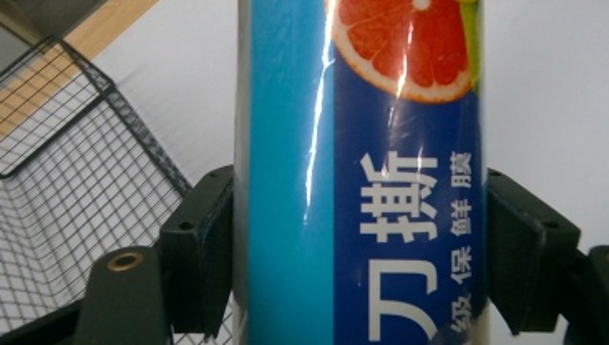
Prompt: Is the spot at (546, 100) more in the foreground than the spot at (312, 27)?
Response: No.

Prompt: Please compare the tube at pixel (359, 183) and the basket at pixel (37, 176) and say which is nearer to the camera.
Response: The tube.

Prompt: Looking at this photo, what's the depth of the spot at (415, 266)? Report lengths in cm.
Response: 6.5 cm.

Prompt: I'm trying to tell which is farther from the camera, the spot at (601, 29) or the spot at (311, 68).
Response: The spot at (601, 29).

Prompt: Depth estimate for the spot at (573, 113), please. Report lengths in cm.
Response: 25.7 cm.

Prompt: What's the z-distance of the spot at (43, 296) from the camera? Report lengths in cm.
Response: 30.6 cm.

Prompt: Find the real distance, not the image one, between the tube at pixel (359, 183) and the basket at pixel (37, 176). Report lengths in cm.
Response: 40.5 cm.

